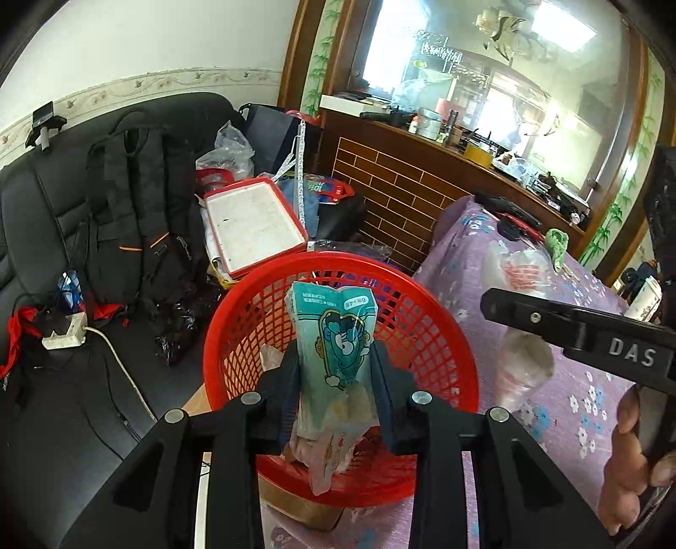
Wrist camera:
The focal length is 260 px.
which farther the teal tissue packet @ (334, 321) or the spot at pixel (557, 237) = spot at pixel (557, 237)
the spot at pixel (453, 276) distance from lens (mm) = 380
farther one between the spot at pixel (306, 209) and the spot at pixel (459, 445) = spot at pixel (306, 209)
